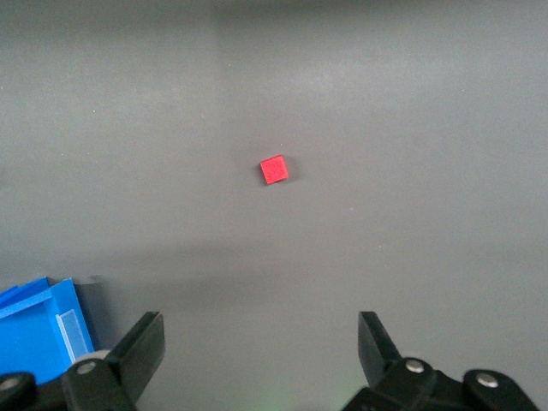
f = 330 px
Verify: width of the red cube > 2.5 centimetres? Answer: yes
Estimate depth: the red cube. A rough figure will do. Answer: approximately 54 centimetres
